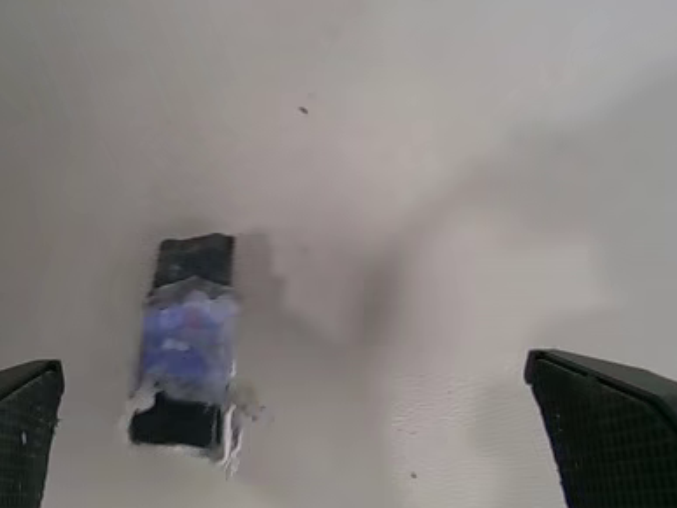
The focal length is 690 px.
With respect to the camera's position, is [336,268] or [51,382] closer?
[51,382]

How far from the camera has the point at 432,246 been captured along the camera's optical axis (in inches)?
5.70

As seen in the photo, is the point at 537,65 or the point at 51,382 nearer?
the point at 51,382

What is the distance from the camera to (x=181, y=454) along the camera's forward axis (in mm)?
126

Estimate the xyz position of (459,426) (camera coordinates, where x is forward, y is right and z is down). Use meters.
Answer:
(0.137, 0.023, 0.034)

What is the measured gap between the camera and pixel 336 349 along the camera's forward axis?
0.452 ft

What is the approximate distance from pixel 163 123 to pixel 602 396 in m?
0.099

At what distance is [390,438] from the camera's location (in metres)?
0.135

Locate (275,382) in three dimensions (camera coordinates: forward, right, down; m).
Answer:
(0.134, -0.012, 0.025)

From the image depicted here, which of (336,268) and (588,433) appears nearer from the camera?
(588,433)

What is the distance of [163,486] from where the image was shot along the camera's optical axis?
0.407 feet

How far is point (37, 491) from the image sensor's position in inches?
3.34

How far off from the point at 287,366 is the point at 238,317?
0.045 ft

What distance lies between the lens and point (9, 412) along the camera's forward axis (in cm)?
7.7

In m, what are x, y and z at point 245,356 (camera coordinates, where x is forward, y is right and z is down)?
(0.134, -0.018, 0.020)

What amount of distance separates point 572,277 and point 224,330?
7.0 centimetres

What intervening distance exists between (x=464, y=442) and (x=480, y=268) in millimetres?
35

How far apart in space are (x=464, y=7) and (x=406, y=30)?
0.52 inches

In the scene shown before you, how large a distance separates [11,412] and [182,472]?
53mm

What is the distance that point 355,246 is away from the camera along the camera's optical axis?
143 millimetres

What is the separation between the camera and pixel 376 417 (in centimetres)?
13.6
